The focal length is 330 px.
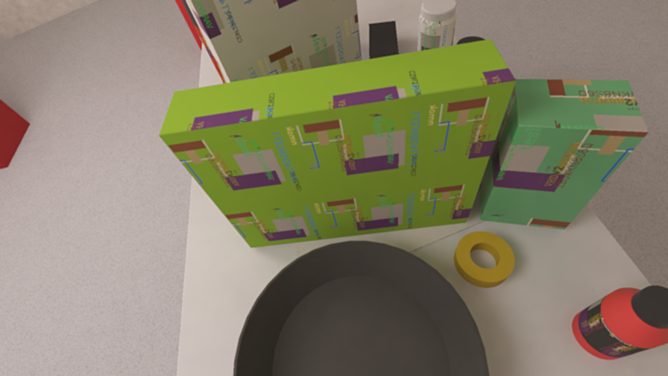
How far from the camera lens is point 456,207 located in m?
0.394

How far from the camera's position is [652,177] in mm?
1145

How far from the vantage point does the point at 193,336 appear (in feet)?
1.308

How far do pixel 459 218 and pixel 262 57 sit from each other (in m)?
0.310

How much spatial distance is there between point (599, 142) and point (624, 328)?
155mm

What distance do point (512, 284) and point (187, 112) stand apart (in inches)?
15.09

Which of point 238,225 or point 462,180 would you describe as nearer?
point 462,180

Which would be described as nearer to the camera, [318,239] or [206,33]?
[206,33]

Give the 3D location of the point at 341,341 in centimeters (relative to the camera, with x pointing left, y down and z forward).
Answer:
(-0.9, 16.8, 36.5)

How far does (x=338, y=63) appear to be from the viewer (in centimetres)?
45.7

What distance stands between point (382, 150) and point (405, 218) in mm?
134

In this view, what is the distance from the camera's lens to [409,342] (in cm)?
35.4

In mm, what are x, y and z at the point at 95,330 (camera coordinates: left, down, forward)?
(806, 483, 1129)

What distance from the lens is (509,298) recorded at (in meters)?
0.370

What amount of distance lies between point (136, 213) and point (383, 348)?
4.495 ft

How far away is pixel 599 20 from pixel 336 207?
6.695ft

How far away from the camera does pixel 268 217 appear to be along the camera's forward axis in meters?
0.391

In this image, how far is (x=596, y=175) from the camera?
31.9 centimetres

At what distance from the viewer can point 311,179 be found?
1.102 ft

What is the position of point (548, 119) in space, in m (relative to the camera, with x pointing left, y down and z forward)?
(-0.186, -0.059, 0.290)
